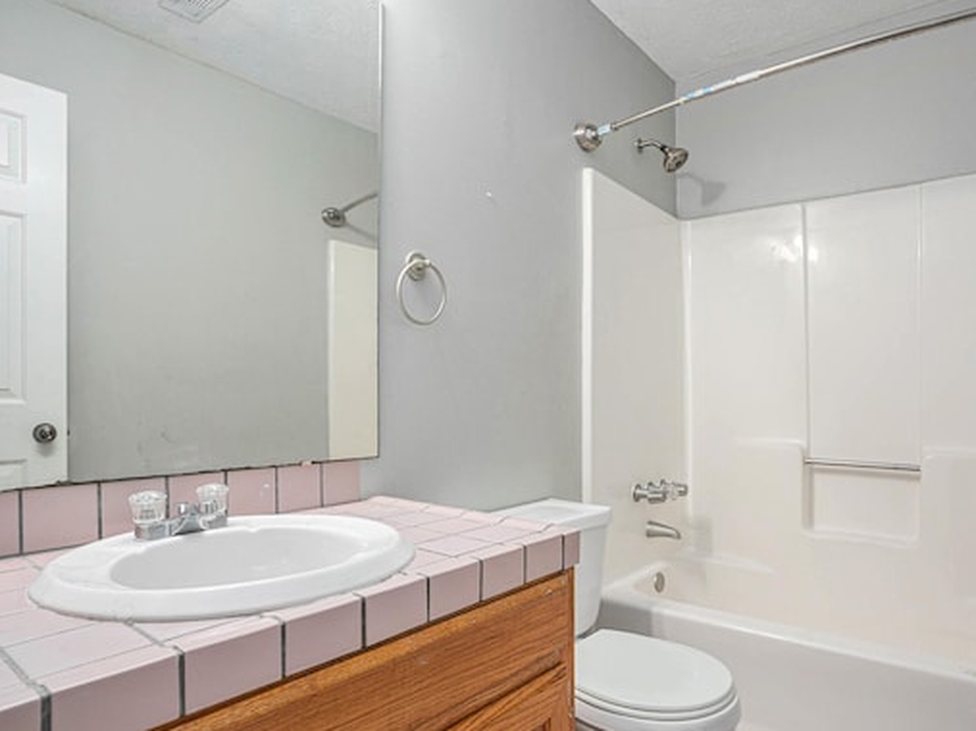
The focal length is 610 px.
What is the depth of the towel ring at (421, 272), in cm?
141.0
